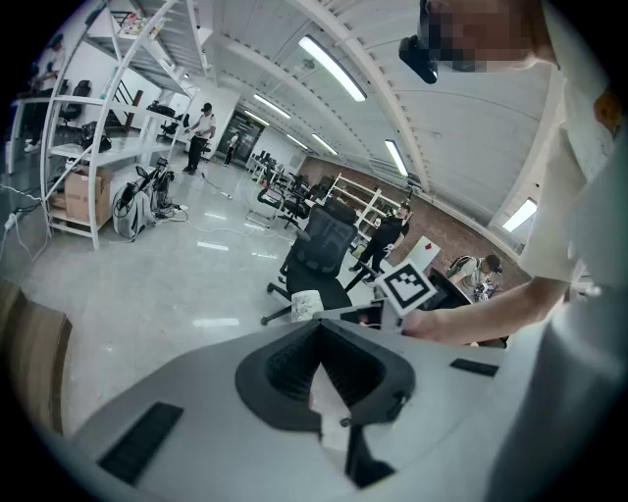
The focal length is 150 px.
Is it the case that the spot at (199, 217) is closer to the camera than the spot at (431, 146)? Yes or no?
Answer:
yes
Estimate depth: the spot at (372, 317). Measure in m. Tell me briefly.
Answer:
Maybe 0.23 m.
At what distance from the camera does the spot at (345, 143) appear (m)? Answer in a sentence.
Answer:
It's about 4.26 m away.
